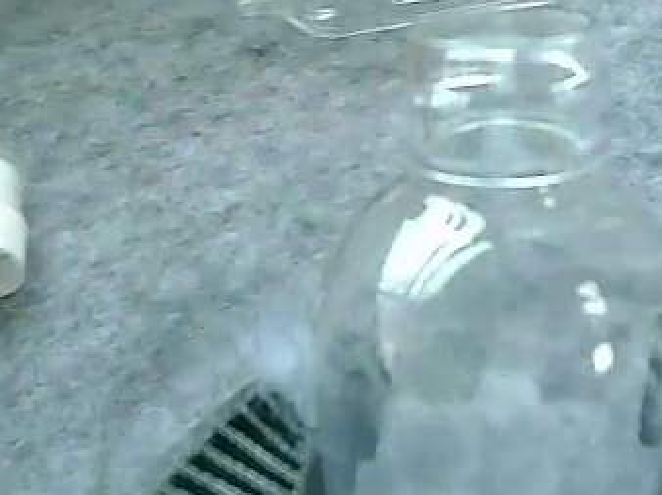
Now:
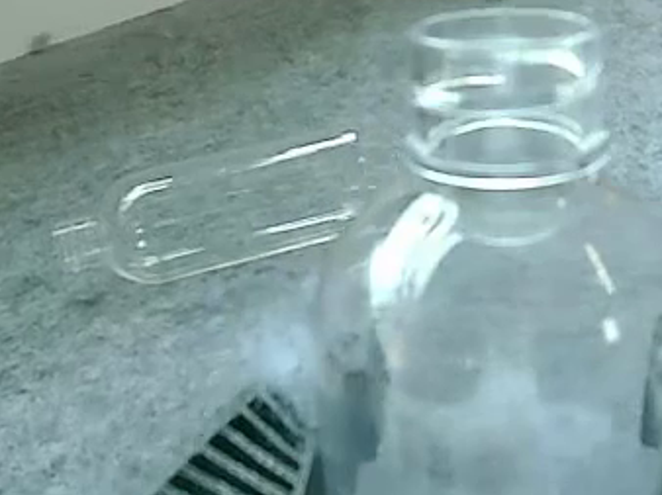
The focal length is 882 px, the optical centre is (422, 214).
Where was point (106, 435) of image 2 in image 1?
[279, 187]
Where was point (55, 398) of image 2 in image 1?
[228, 144]
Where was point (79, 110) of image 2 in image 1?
out of view
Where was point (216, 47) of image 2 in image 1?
out of view
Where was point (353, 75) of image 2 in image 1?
out of view
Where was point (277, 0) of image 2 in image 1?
out of view
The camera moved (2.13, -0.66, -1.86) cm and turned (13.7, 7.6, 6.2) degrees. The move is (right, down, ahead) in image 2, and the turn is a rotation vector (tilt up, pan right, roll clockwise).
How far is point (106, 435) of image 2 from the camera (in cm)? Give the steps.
Match in image 1: (279, 187)
Lens distortion: small
With the camera's turn undone = (279, 187) rotated by (-13.7, -7.6, -6.2) degrees = (160, 426)
Disparity in x = 160 - 106 = 54 px
Pixels from centre = 160 - 422 = -262 px
Depth = (focal length * move right - pixels from centre * move ahead) / disparity = (882 * 2.13 - (-262) * (-1.86)) / 54 = (1878.66 - 487.32) / 54 = 1391.34 / 54 = 25.8 cm
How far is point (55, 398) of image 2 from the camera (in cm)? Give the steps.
Match in image 1: (228, 144)
Lens distortion: small
With the camera's turn undone = (228, 144) rotated by (-13.7, -7.6, -6.2) degrees = (102, 387)
Disparity in x = 102 - 55 = 47 px
Pixels from centre = 102 - 422 = -320 px
Depth = (focal length * move right - pixels from centre * move ahead) / disparity = (882 * 2.13 - (-320) * (-1.86)) / 47 = (1878.66 - 595.2) / 47 = 1283.46 / 47 = 27.3 cm
